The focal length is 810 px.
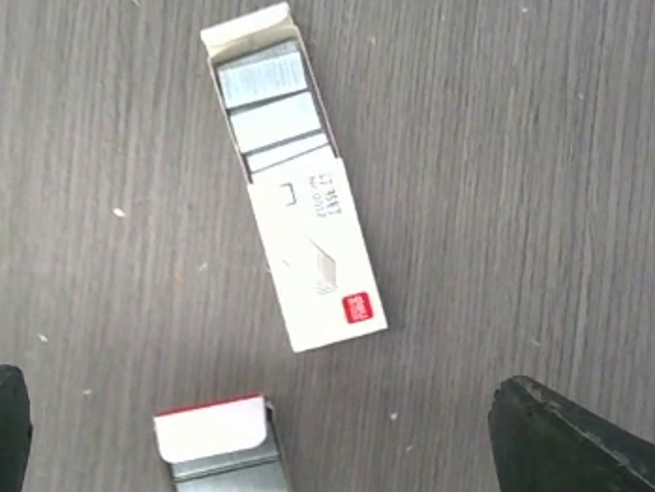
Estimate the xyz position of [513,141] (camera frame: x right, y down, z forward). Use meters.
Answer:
(0.059, -0.033, 0.267)

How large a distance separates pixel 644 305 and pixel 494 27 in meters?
0.101

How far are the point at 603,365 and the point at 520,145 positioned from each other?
2.96 inches

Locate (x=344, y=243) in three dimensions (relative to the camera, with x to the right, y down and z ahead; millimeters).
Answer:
(5, -1, 248)

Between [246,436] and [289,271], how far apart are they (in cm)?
5.3

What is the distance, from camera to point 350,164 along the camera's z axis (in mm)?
267

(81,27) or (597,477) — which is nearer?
(597,477)

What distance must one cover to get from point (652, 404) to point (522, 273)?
59 millimetres

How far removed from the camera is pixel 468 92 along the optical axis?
26.7 centimetres

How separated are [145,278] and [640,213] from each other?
6.35 inches

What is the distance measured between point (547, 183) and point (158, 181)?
0.126 m

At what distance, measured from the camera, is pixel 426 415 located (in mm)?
264

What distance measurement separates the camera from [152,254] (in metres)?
0.267

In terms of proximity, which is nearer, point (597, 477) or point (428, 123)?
point (597, 477)

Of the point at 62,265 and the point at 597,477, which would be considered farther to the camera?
the point at 62,265

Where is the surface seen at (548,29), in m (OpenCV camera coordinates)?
(0.070, -0.069, 0.268)

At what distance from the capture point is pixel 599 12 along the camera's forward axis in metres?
0.268

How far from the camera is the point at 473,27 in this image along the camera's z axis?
0.268m

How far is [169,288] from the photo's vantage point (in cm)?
26.6

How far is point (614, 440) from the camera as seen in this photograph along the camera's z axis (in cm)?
10.9

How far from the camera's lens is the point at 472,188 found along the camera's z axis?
0.875 ft
